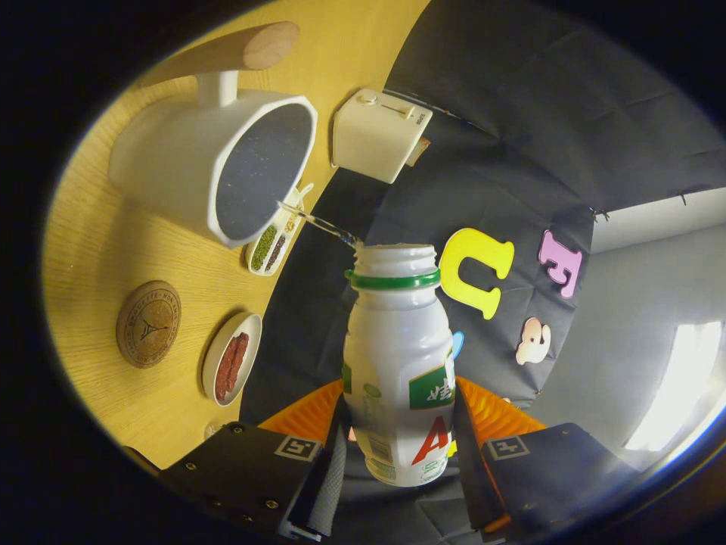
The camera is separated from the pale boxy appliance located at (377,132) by 44.5 cm.
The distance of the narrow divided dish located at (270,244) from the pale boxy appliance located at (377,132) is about 33.8 cm.
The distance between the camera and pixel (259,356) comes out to 73.9 cm.
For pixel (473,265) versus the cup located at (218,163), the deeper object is pixel (473,265).
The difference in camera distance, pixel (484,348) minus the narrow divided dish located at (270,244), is 40.7 cm.
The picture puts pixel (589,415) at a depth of 88.5 cm.
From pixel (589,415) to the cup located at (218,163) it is 217.4 cm.
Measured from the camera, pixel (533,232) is 99.2 cm away.
